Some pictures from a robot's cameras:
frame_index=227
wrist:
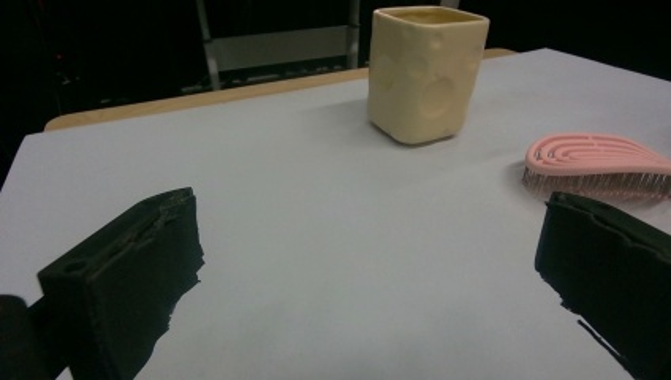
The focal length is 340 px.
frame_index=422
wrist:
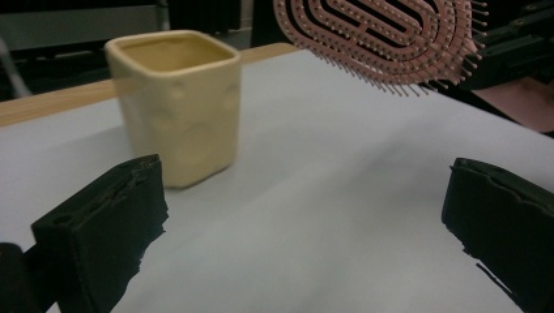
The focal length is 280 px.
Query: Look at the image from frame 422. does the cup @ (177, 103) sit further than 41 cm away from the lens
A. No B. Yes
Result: A
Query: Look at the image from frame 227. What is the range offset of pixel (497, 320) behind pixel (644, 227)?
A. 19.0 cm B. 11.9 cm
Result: B
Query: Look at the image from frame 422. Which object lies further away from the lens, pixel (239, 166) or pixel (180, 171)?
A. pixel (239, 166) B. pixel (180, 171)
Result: A
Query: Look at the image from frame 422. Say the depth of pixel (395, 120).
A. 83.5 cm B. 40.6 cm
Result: B
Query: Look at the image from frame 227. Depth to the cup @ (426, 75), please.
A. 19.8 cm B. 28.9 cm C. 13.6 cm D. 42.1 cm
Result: B
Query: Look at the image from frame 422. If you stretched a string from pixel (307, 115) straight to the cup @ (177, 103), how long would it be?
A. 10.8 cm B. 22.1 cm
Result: B
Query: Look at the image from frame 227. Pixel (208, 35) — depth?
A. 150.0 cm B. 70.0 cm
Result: A
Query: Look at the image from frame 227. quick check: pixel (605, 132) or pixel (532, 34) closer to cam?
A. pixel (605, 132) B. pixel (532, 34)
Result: A
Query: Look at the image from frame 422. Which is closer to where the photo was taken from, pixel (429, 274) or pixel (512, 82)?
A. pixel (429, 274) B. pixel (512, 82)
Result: B
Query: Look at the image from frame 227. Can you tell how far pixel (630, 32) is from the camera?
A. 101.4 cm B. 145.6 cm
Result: A
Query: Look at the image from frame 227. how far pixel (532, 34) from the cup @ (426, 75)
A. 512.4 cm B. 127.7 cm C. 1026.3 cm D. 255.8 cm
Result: B
